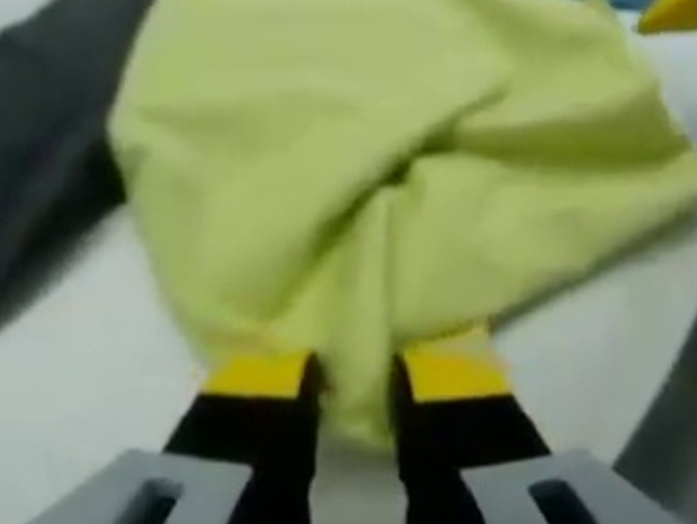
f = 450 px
If I'm looking through this camera, how far away is the surface at x=396, y=127, in inches?
6.7 inches
Tell me the distance from the viewpoint to the surface at x=208, y=214. [inches]
5.7 inches
closer one? the surface at x=127, y=347 / the surface at x=222, y=489
the surface at x=222, y=489
